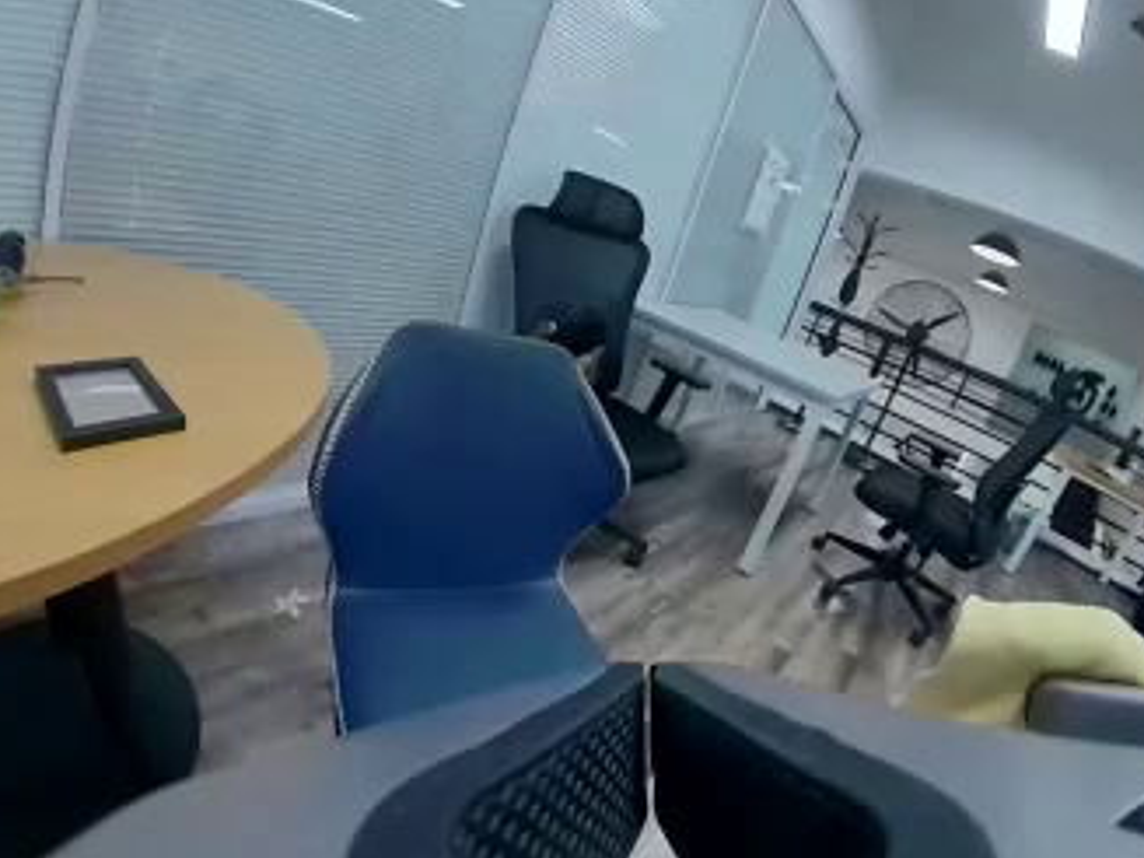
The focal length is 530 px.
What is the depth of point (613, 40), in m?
1.486
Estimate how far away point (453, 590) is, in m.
0.754
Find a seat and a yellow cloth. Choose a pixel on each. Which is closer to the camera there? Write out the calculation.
Seat: at (467, 460), depth ≈ 70.4 cm
Yellow cloth: at (1009, 646), depth ≈ 15.9 cm
Comparison: 15.9 < 70.4
Answer: yellow cloth
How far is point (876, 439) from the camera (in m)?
3.763
